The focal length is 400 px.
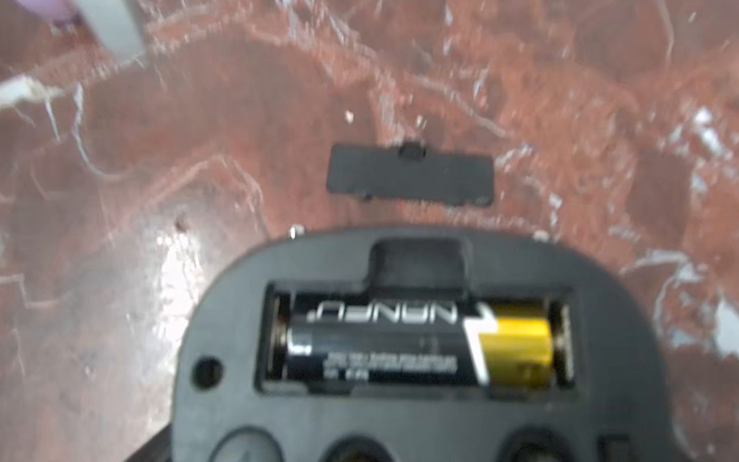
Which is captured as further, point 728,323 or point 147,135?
point 147,135

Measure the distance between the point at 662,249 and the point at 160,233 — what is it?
0.17 metres

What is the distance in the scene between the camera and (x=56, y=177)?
0.15m

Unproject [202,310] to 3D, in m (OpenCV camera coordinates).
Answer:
(-0.027, 0.012, 0.069)

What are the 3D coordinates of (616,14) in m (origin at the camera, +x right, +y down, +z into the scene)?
(0.099, -0.080, 0.143)

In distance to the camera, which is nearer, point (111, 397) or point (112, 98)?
point (111, 397)

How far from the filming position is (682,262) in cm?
12.0

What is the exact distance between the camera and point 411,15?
153 millimetres

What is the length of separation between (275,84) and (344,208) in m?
0.05

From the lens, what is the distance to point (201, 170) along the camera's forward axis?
0.15 meters

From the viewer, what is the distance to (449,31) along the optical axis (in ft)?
0.49

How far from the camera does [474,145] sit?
0.14 m

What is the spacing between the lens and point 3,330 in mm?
140

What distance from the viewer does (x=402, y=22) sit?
0.15 metres

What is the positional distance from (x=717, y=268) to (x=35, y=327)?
0.22 m

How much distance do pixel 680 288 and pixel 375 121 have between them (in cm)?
11.3

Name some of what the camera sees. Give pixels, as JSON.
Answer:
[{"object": "alarm", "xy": [417, 449]}, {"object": "battery", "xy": [420, 348]}]
